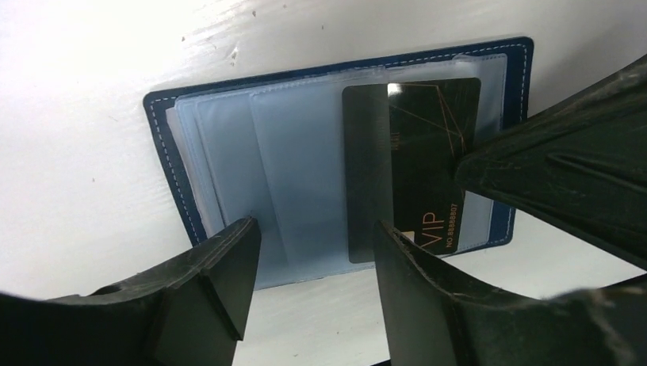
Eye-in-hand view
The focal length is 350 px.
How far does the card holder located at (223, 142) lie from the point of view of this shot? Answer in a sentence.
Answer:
From the viewpoint of this photo, the card holder located at (223, 142) is 14.4 cm away.
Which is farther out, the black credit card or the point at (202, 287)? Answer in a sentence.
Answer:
Looking at the black credit card and the point at (202, 287), the one further back is the black credit card.
